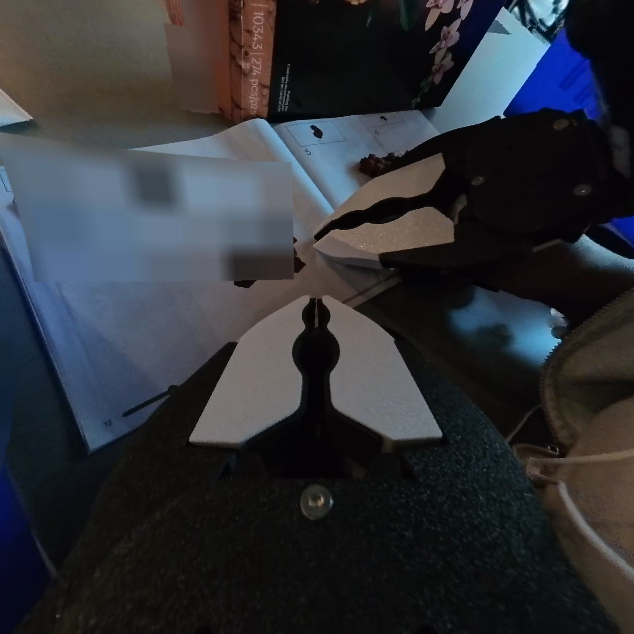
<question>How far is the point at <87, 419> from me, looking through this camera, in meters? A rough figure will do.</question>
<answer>Approximately 0.12 meters.</answer>
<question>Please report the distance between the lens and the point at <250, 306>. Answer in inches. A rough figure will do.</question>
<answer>Approximately 7 inches.</answer>
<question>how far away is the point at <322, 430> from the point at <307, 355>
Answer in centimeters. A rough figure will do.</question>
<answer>About 4 centimeters, straight-line.</answer>
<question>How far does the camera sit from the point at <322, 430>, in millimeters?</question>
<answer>About 143 millimeters.</answer>
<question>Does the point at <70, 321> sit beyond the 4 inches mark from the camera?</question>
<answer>Yes</answer>
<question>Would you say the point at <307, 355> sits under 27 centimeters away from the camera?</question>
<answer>Yes</answer>
